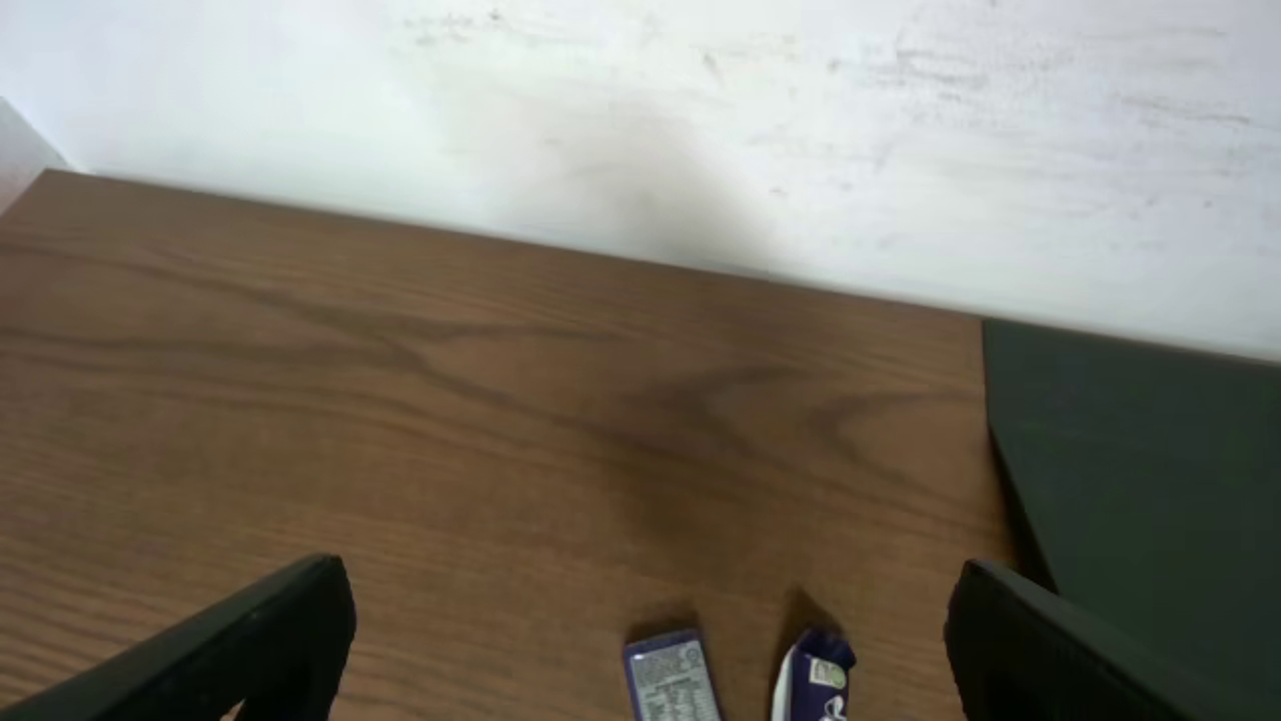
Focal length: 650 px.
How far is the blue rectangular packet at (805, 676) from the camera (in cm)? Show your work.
True span: about 3.2 cm
Edges: (779, 672), (848, 684)
Apparent span = sqrt((848 - 779)^2 + (684 - 672)^2) = 70 px
Depth = focal length * true span / apparent span = 650 * 3.2 / 70 = 29.7 cm
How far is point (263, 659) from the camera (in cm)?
7.5
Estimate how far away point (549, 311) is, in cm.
43.7
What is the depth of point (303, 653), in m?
0.08
